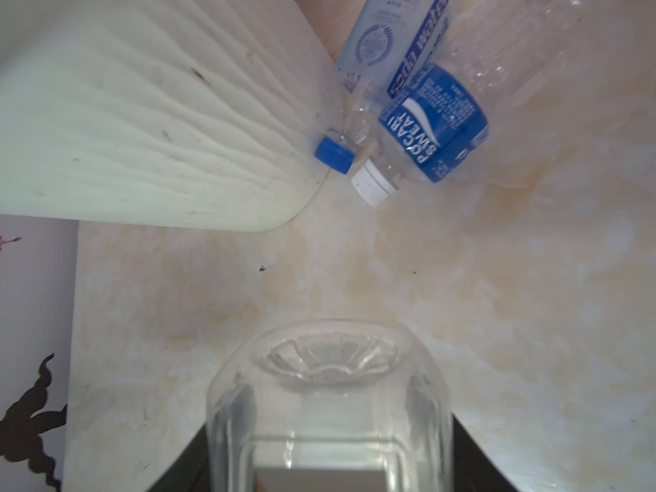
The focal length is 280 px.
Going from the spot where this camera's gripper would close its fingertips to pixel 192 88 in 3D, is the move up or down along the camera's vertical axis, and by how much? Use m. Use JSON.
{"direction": "up", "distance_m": 0.123}

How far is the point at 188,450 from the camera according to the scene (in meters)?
0.071

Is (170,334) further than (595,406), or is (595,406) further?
(170,334)

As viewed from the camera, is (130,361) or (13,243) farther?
(13,243)

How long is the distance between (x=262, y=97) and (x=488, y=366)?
0.752 ft

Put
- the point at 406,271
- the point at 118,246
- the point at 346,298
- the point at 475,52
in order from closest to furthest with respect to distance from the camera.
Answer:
the point at 475,52 → the point at 406,271 → the point at 346,298 → the point at 118,246

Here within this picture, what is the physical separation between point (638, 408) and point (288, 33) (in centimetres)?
30.1

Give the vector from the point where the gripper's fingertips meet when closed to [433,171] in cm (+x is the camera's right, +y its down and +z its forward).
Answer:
(7.0, -9.2, 8.3)

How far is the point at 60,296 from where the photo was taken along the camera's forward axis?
24.08 inches

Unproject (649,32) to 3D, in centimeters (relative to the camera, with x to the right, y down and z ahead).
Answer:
(19.6, -12.1, 16.0)

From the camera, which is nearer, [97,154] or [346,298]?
[97,154]

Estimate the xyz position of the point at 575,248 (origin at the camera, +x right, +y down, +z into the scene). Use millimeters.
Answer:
(157, 1, 173)

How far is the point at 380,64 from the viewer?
193 mm

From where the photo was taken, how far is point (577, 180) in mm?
175

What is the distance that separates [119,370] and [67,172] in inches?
17.63

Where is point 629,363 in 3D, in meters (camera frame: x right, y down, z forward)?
(0.172, 0.062, 0.159)

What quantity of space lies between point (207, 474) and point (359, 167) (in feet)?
0.757

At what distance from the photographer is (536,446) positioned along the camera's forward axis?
0.179m

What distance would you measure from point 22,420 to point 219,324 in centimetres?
54.7

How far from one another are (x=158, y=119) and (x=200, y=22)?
0.160ft

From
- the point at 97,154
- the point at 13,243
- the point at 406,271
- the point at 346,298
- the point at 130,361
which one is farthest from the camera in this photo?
the point at 13,243

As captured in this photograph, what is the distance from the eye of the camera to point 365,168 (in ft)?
0.666

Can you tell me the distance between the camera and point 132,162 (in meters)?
0.146

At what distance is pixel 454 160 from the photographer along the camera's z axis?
0.582 feet

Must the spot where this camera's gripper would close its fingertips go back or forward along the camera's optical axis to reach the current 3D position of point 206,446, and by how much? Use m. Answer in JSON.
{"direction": "back", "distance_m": 0.029}

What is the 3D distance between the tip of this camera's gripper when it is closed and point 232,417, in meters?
0.032

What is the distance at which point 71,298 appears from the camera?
2.056 feet
